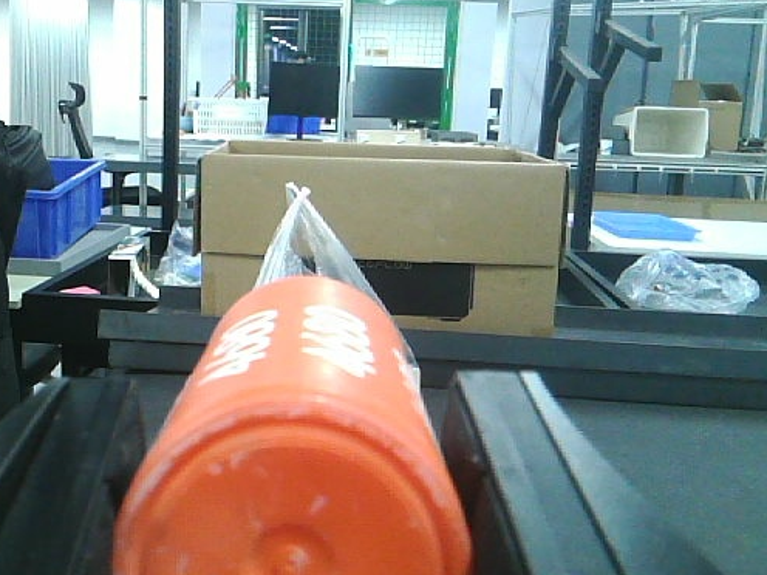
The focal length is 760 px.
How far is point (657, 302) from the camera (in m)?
1.574
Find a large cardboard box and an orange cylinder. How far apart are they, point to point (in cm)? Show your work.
Large cardboard box: at (450, 229), depth ~ 94.8 cm
Orange cylinder: at (293, 487), depth ~ 8.1 cm
Gap in the image plane ~ 21.1 cm
Depth gap = 94.8 - 8.1 = 86.7 cm
Total distance = sqrt(gap in the image plane**2 + depth gap**2) = sqrt(21.1**2 + 86.7**2) = 89.2 cm
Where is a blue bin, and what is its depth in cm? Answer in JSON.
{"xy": [59, 217], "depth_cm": 156.5}
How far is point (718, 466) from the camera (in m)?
0.785
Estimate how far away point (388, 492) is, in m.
0.080
